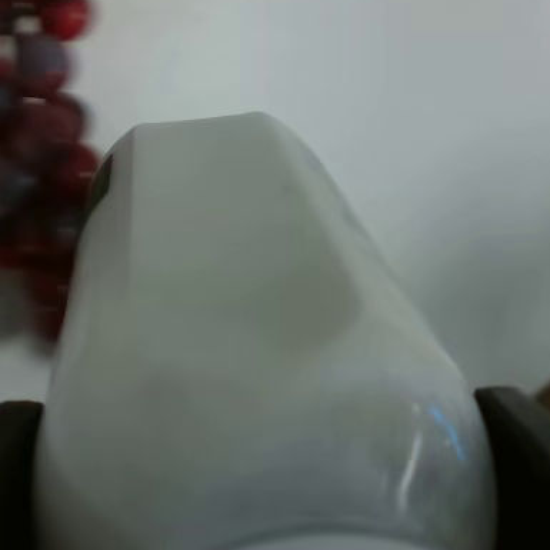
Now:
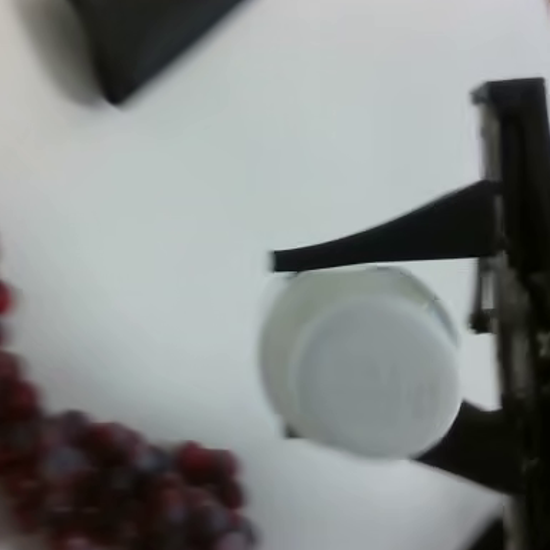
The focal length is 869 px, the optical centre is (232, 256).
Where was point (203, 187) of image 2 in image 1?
out of view
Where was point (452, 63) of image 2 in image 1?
out of view
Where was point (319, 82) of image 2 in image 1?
out of view
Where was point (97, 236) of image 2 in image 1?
out of view
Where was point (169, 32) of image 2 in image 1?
out of view
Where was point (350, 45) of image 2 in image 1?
out of view
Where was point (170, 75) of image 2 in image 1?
out of view
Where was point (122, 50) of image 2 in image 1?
out of view
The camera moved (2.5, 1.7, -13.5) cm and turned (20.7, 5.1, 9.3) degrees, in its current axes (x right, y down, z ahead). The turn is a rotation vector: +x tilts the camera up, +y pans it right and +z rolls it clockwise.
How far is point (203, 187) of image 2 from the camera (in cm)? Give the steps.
In image 1: out of view, so can't triangulate
Depth by eye ≈ 51.5 cm
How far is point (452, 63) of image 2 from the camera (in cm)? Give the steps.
In image 1: out of view, so can't triangulate
Depth by eye ≈ 70.3 cm
